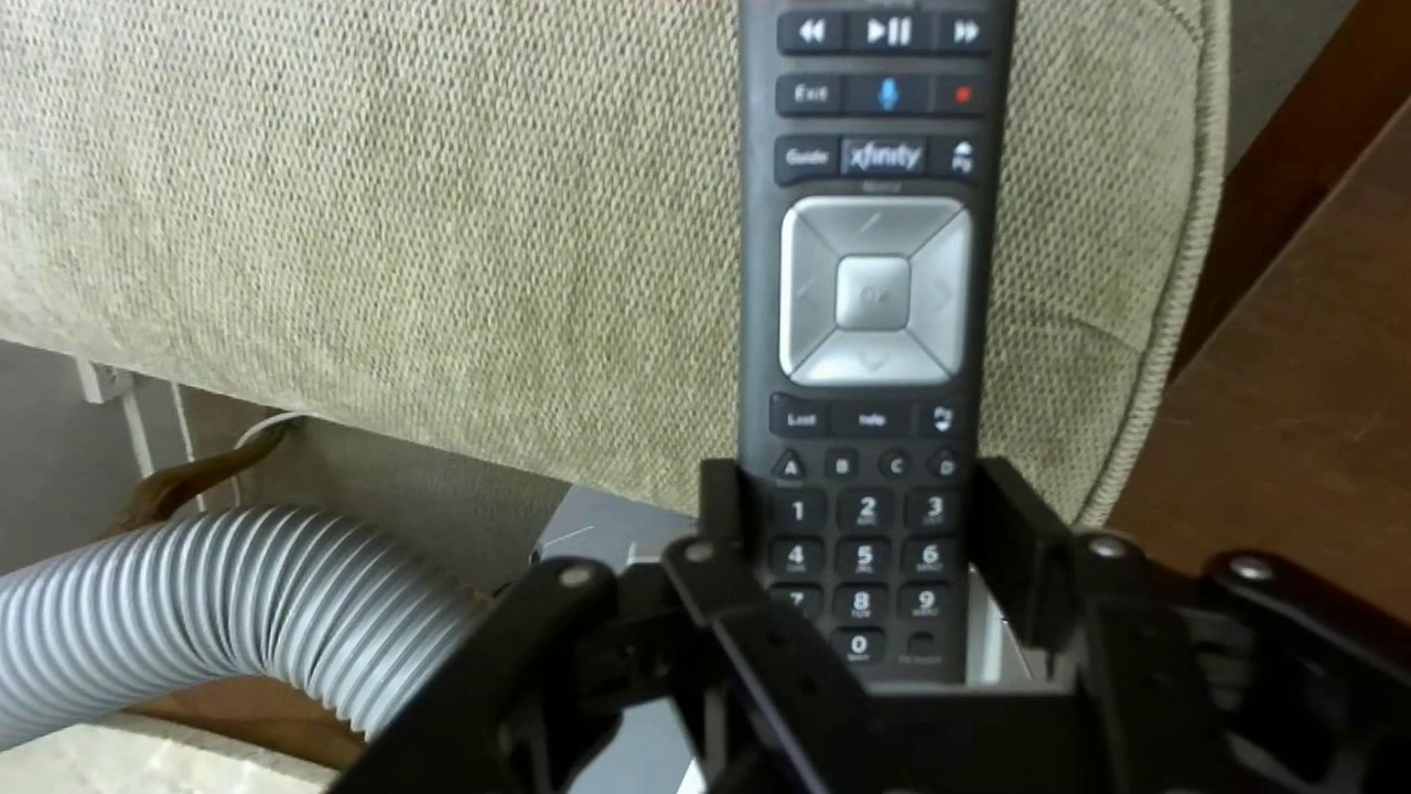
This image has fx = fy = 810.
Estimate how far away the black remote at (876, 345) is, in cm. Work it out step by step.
Actual span ≈ 4.6 cm
Edges: (741, 345), (982, 345)
Span in pixels = 982 − 741 = 241 px
Distance from the camera = focal length × actual span ÷ span in pixels = 810 × 4.6 ÷ 241 = 15.5 cm
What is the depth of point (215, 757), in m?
0.689
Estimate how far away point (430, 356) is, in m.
0.283
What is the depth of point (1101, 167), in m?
0.234
